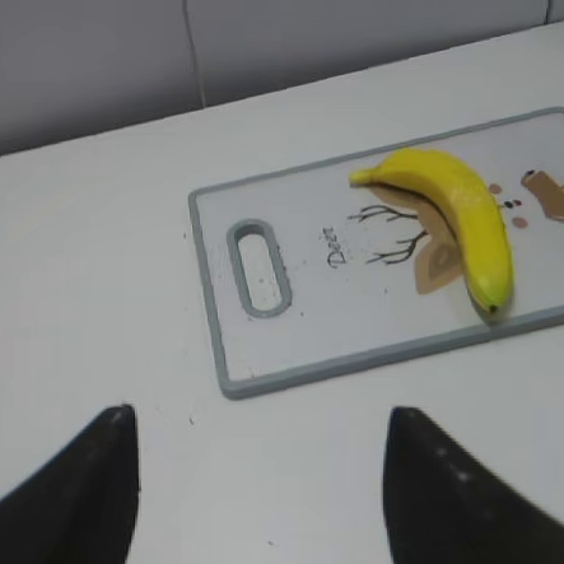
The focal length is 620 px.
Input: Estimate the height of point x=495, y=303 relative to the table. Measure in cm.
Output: Its height is 2.8 centimeters.
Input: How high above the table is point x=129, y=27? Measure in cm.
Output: Its height is 8.5 centimeters.
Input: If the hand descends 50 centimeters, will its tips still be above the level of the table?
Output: No
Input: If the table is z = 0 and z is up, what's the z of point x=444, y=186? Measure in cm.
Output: It's 3.6 centimeters up.
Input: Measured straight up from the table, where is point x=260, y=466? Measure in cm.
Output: Its height is 0.0 centimeters.
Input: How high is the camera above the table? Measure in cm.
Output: It's 36.5 centimeters up.
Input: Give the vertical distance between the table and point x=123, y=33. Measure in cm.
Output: Its height is 8.0 centimeters.
